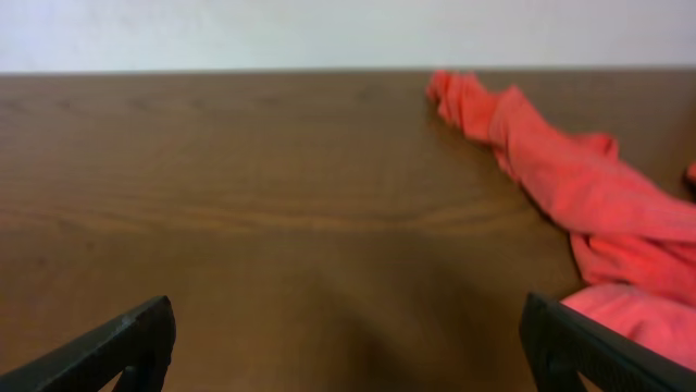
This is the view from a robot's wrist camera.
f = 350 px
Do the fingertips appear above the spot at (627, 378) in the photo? yes
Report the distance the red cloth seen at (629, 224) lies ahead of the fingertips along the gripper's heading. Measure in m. 0.166 metres
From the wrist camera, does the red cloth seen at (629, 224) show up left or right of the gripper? right
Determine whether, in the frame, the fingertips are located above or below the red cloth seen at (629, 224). below
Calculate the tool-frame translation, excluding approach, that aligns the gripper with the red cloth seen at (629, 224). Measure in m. right: 0.219 metres; down: 0.062 metres
